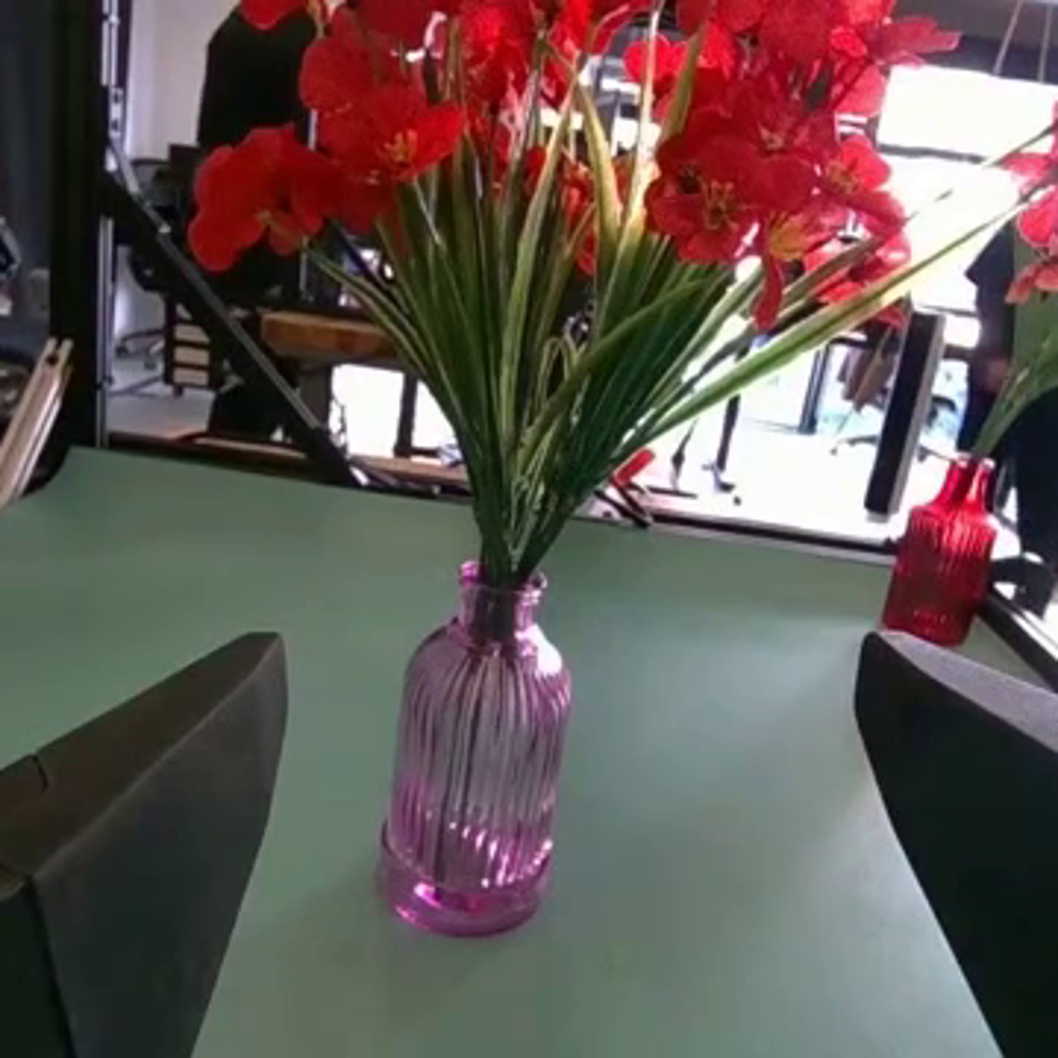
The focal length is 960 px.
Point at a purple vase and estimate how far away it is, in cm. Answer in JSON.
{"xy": [489, 677], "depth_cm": 32.1}
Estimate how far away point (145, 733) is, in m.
0.077
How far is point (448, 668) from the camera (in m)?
0.324
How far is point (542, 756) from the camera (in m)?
0.327
